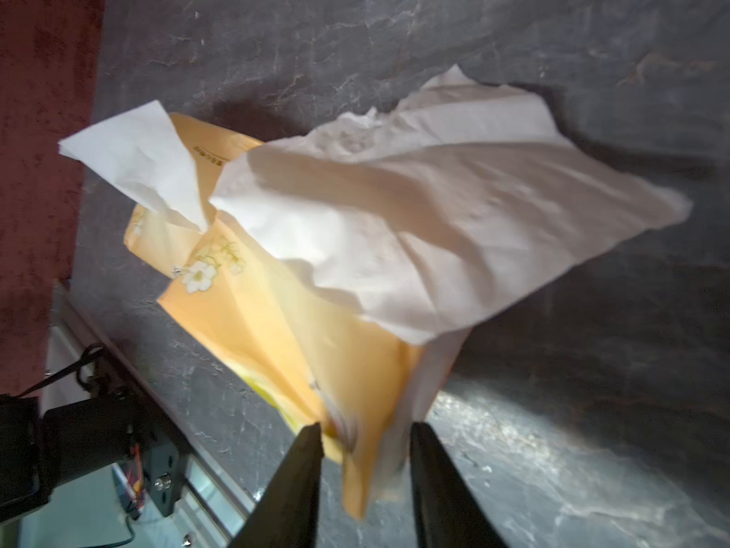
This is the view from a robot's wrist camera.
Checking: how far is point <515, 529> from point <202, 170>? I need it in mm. Estimated: 234 mm.
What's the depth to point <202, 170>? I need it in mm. Depth: 178 mm.
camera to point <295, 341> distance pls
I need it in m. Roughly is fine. Roughly 0.11 m.
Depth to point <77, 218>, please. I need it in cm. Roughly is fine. It's 50 cm away.
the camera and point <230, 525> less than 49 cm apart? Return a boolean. True
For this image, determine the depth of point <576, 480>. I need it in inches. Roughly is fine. Roughly 5 in.
